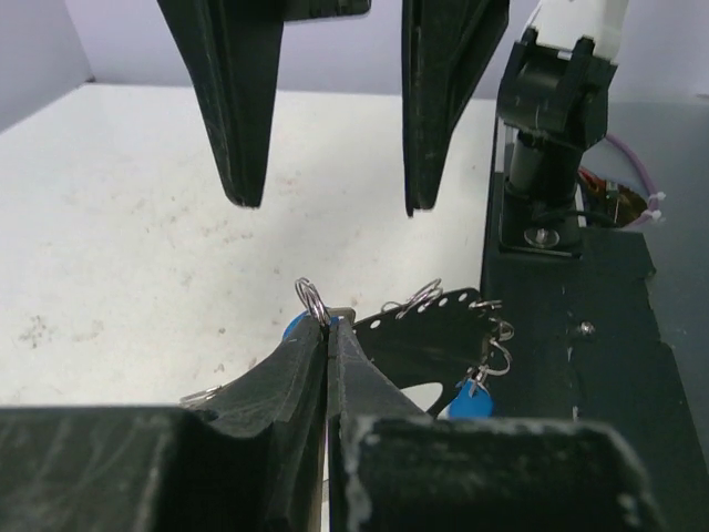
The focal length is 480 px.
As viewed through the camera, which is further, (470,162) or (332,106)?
(332,106)

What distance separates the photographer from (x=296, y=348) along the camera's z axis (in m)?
0.112

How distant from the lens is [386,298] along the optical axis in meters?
0.400

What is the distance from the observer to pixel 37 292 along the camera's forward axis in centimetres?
42.6

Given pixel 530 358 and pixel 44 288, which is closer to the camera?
pixel 530 358

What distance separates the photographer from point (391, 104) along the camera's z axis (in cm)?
69.7

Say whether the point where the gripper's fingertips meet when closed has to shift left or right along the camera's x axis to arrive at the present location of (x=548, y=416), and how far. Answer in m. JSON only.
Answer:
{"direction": "right", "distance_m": 0.135}

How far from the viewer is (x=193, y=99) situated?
0.752 m

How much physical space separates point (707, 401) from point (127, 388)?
0.397 meters

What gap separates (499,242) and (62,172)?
0.531 metres

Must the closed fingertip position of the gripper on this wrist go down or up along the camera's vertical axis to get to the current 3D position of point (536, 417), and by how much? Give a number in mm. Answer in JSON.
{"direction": "down", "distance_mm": 79}

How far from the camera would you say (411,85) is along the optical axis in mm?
127

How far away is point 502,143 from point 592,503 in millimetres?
607

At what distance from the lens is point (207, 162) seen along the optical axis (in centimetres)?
59.3

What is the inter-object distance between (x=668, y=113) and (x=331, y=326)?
2.237 feet

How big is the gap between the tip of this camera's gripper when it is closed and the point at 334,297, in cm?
25.5

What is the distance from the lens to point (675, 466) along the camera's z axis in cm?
28.3

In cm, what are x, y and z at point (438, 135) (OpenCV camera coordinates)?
(2.3, -3.6, 13.2)

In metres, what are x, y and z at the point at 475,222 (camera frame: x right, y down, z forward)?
(0.119, -0.043, 0.474)

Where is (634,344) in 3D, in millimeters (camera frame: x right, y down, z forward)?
(204, 57, 352)

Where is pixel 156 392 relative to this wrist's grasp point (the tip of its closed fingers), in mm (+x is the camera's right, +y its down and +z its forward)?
(-133, 72, 189)

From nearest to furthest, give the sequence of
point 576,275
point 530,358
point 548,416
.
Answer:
point 548,416
point 530,358
point 576,275

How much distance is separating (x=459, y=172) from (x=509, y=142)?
98 millimetres

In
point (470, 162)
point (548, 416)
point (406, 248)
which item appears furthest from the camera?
point (470, 162)

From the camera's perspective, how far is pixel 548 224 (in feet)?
1.478

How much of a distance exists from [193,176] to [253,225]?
0.135 m

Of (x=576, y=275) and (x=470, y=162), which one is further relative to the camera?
(x=470, y=162)
